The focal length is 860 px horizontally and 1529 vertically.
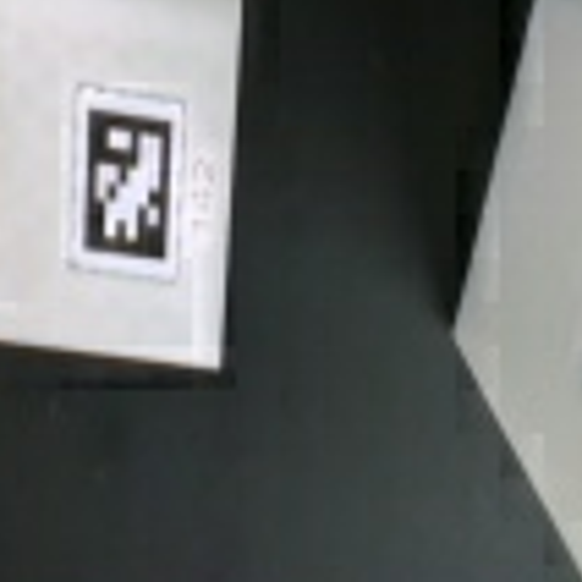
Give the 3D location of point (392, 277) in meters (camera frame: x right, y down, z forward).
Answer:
(0.027, -0.002, 0.234)

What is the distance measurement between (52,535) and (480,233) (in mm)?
123

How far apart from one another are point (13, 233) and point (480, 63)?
12.1 centimetres

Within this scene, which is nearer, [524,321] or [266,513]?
[524,321]

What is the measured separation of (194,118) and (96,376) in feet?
0.163

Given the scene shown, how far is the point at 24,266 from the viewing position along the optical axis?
0.691ft

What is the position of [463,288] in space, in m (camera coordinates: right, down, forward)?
(0.047, 0.000, 0.236)

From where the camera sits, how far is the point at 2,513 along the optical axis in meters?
0.232

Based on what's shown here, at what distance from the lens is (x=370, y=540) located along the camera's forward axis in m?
0.245

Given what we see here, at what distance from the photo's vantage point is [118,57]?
20.6 centimetres

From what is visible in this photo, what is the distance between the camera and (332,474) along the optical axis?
241mm

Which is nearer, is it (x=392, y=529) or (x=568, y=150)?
(x=568, y=150)

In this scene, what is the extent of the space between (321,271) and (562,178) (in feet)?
0.215

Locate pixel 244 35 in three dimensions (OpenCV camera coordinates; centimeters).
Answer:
(-1.2, -3.7, 22.0)

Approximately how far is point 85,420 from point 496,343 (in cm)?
10.7

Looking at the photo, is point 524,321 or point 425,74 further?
point 425,74

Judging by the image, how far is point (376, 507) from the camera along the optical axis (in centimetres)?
24.4

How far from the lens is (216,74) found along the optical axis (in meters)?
0.209

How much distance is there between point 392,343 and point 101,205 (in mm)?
81

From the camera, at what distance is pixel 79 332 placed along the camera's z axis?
0.703 ft

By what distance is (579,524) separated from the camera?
16.6 cm
